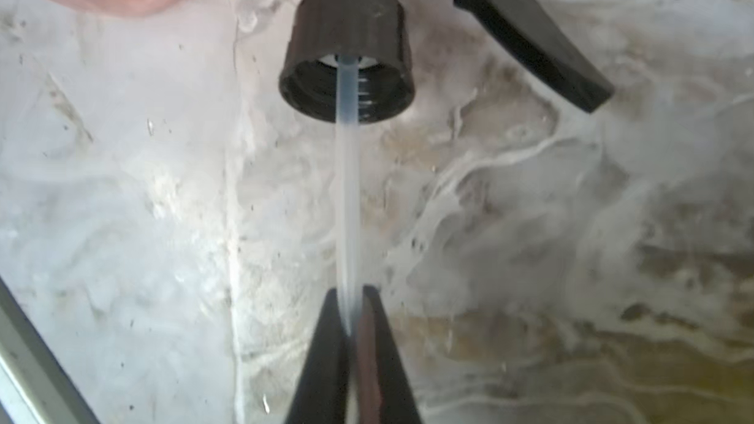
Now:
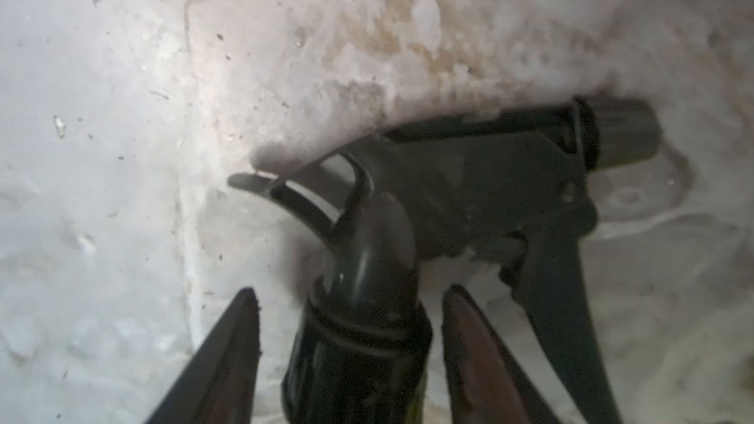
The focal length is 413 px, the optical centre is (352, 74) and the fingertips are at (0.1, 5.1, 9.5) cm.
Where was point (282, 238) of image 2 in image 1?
[294, 187]
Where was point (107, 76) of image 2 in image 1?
[184, 92]
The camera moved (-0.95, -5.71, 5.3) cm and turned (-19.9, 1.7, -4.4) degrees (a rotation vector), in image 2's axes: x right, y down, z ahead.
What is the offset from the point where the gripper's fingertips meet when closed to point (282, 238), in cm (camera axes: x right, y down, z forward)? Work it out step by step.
Same point in image 1: (294, 187)
Lens distortion: small
Without the rotation = (294, 187) rotated by (19.9, -1.7, 4.4) degrees = (280, 36)
Disparity in y = 36 - 238 = -202 px
Pixels from centre = 36 - 74 = -38 px
Depth = (focal length * move down - pixels from centre * move ahead) / disparity = (413 * (-5.71) - (-38) * 5.3) / (-202) = (-2358.23 - (-201.4)) / (-202) = -2156.83 / (-202) = 10.7 cm
Right of the camera ~ -1.8 cm
Down from the camera ~ 4.0 cm
Offset = (right, down, depth) - fingertips = (-1.8, 4.0, 10.7) - (0.1, 5.1, 9.5) = (-1.9, -1.1, 1.2) cm
If I closed now, would that point be between the fingertips? no
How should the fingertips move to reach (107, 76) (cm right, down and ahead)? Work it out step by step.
Same point in image 1: (184, 92)
Lens distortion: small
Without the rotation = (184, 92) rotated by (19.9, -1.7, 4.4) degrees = (165, -71)
Disparity in y = -71 - 76 = -147 px
Pixels from centre = -71 - 74 = -145 px
Depth = (focal length * move down - pixels from centre * move ahead) / disparity = (413 * (-5.71) - (-145) * 5.3) / (-147) = (-2358.23 - (-768.5)) / (-147) = -1589.73 / (-147) = 10.8 cm
Right of the camera = (x - centre x) * depth / focal length = (107 - 352) * 10.8 / 413 = -6.4 cm
Down from the camera = (y - centre y) * depth / focal length = (76 - 74) * 10.8 / 413 = 0.1 cm
Offset = (right, down, depth) - fingertips = (-6.4, 0.1, 10.8) - (0.1, 5.1, 9.5) = (-6.5, -5.0, 1.3) cm
If I closed now, would that point be between the fingertips? no
